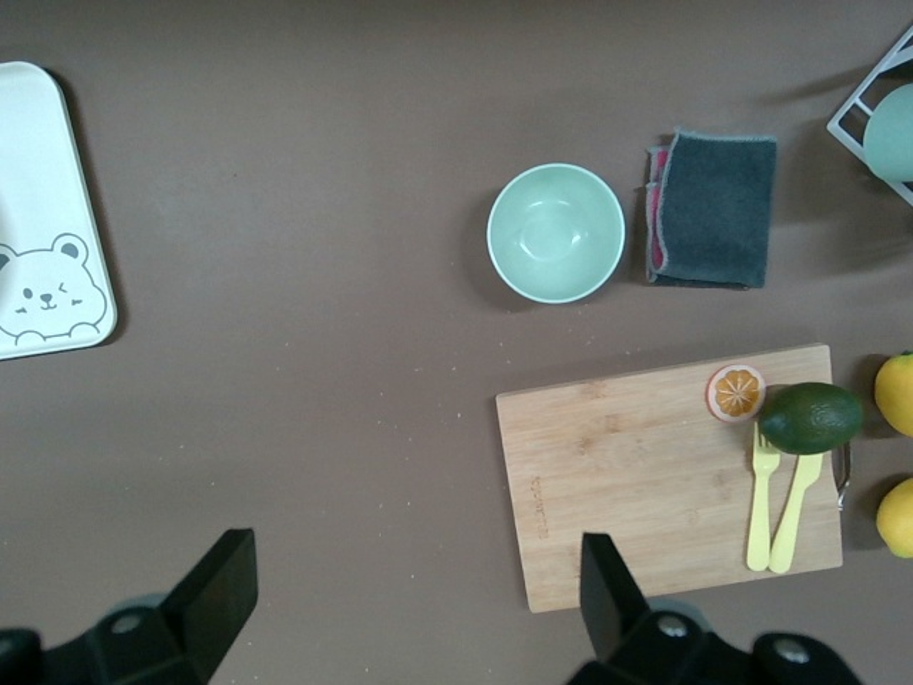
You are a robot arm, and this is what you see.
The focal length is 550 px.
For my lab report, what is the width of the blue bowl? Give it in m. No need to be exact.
0.12 metres
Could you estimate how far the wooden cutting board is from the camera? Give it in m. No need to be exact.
0.55 metres
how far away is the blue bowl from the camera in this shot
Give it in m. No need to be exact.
0.52 metres
